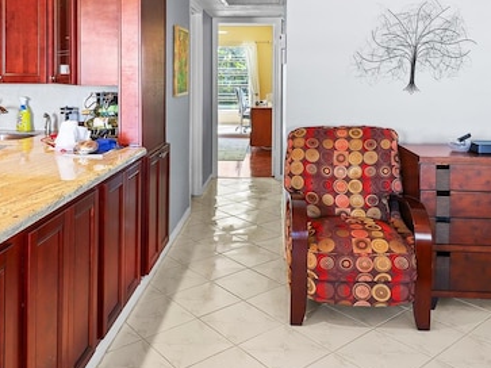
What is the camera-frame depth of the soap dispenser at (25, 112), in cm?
453.1
